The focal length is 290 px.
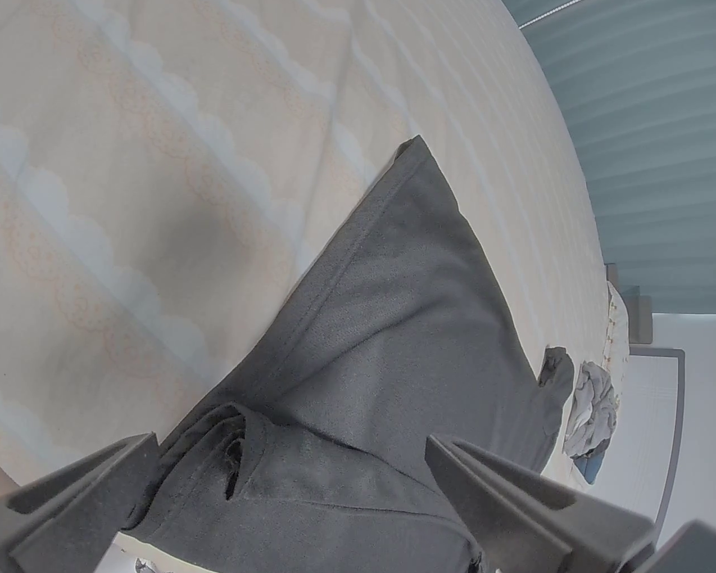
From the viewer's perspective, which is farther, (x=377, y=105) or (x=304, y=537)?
(x=377, y=105)

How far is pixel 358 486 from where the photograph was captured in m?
0.16

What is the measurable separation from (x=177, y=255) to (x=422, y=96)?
0.25 meters

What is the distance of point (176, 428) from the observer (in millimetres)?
104

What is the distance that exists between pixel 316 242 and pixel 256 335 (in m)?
0.06

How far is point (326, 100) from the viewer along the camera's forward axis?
0.17m

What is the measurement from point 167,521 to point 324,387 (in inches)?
4.15

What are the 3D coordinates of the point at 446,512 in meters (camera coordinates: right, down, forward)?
(0.095, 0.209, 0.234)

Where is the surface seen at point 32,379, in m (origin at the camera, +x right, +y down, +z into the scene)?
(-0.124, 0.036, 0.065)

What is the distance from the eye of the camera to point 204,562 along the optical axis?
10.2cm

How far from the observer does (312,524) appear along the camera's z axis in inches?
5.65

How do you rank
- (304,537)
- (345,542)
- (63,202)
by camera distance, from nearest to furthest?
(63,202)
(304,537)
(345,542)

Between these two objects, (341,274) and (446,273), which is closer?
(341,274)

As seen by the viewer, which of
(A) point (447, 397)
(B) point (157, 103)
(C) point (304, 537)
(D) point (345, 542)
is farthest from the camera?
(A) point (447, 397)

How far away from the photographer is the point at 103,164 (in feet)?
0.28

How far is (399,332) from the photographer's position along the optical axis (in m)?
0.19

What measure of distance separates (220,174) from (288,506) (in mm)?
179

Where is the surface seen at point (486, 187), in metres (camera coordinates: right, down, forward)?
(0.142, -0.105, 0.306)

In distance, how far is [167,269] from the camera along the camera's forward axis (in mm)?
105

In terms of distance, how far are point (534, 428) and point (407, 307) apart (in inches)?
15.03

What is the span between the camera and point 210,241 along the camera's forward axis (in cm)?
11.8

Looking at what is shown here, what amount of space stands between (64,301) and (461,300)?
0.26 m
